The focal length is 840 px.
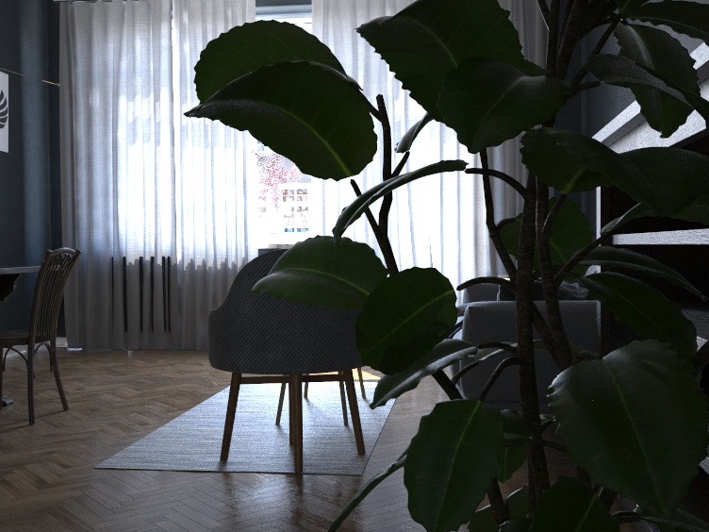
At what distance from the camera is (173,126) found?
6569mm

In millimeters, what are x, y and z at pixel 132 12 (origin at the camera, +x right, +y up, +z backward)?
(-1750, 1996, -6616)

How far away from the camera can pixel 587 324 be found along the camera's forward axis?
9.99 feet

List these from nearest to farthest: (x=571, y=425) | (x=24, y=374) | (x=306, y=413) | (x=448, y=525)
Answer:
(x=571, y=425), (x=448, y=525), (x=306, y=413), (x=24, y=374)

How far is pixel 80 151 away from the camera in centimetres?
674

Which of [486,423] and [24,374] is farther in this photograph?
[24,374]

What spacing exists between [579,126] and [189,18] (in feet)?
10.2

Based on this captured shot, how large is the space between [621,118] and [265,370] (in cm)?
151

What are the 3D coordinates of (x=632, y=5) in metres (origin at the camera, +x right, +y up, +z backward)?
(0.28, 0.27, -0.85)

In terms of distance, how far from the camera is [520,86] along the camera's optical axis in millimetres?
757

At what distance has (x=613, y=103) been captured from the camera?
503 centimetres

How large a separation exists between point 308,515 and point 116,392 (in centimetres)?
249

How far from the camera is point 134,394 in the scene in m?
4.65

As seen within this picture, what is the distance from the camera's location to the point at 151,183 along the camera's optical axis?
668cm

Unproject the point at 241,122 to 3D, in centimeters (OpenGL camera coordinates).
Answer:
(-12, 15, -86)

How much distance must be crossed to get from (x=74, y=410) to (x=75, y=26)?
12.3 feet

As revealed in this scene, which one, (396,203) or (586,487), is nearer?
(586,487)

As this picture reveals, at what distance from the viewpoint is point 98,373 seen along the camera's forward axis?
17.9 ft

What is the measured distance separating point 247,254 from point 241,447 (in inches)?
128

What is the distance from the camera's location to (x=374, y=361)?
0.84 m

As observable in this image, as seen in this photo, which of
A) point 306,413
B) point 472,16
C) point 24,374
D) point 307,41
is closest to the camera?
point 472,16

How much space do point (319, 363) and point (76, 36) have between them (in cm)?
474

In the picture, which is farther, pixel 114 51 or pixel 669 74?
pixel 114 51
